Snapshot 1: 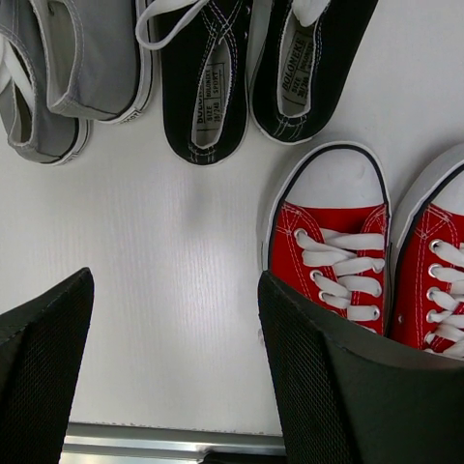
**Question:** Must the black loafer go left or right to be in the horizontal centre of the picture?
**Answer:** Left.

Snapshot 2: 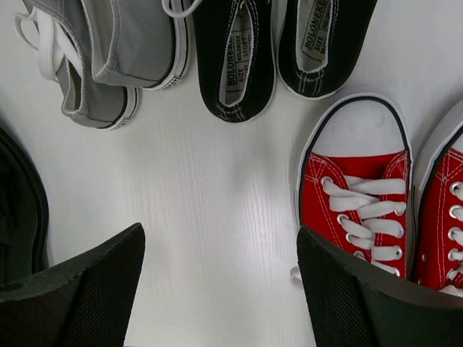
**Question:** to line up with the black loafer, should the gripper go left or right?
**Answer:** Right.

